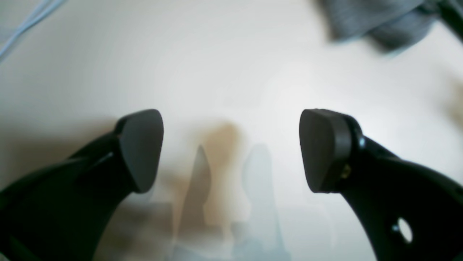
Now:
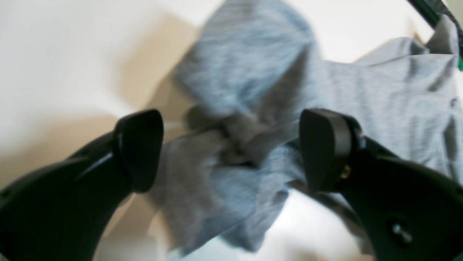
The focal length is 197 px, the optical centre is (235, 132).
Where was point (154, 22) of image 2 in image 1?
out of view
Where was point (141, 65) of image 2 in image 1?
out of view
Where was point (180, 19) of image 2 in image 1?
out of view
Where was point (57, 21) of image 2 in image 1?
out of view
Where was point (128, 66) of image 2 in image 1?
out of view
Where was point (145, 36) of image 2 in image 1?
out of view
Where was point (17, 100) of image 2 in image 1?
out of view
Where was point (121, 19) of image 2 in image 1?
out of view
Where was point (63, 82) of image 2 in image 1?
out of view
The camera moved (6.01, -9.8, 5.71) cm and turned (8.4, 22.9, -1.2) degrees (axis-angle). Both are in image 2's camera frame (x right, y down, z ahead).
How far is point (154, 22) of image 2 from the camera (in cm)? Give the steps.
In image 1: out of view, so can't triangulate
Estimated depth ≈ 15.8 cm
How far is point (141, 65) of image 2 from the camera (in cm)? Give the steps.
In image 1: out of view, so can't triangulate
Estimated depth ≈ 14.9 cm
